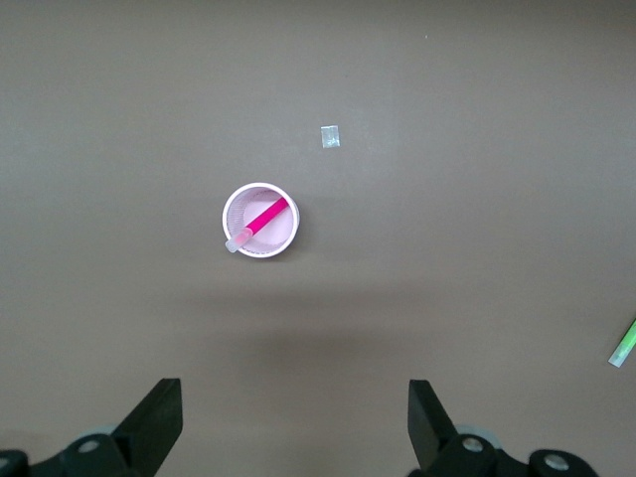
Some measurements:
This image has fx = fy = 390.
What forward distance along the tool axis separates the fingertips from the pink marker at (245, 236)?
The along-axis distance from the fingertips to the pink marker at (245, 236) works out to 30.2 centimetres.
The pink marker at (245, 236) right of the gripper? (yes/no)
No.
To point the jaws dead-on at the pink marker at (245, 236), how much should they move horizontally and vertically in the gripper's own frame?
To center the pink marker at (245, 236) on the tool axis, the gripper moves 8.0 centimetres to the left and 4.4 centimetres up.
